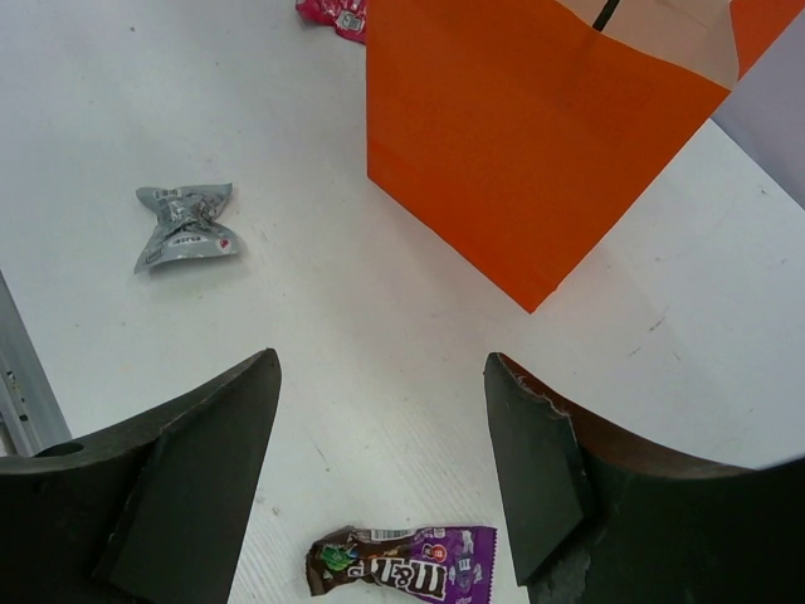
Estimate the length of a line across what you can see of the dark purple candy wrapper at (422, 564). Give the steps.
Actual size ≈ 13.4 cm
Edges: (306, 564), (493, 564)
Size in pixels = 493 - 306 = 187 px
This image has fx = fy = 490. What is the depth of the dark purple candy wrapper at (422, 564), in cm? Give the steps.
Distance = focal length · actual size / size in pixels = 490 · 13.4 / 187 = 35.1 cm
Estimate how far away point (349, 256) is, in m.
0.45
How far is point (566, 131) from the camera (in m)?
0.26
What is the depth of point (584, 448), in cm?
7.8
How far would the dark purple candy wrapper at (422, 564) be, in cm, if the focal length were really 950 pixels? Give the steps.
Distance = focal length · actual size / size in pixels = 950 · 13.4 / 187 = 68.1 cm
